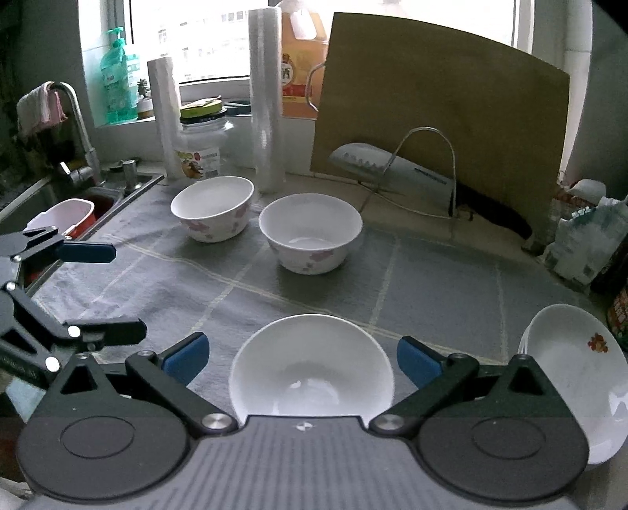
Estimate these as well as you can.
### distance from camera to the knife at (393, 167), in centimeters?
approx. 35.0 centimeters

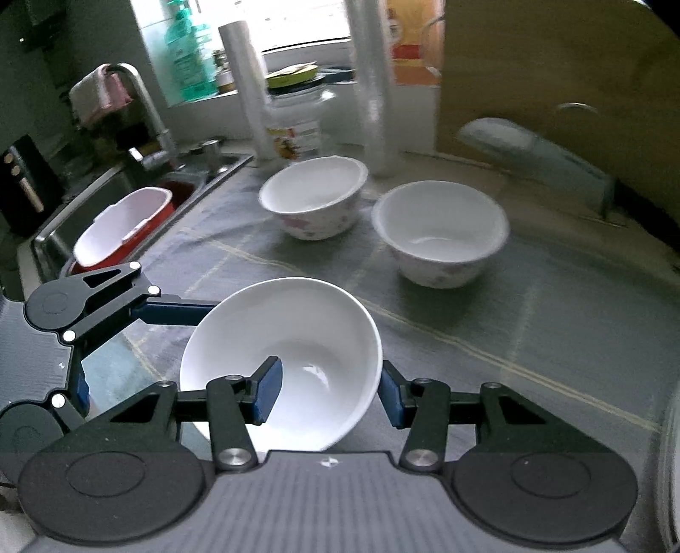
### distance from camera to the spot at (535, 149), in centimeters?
approx. 24.1 centimeters

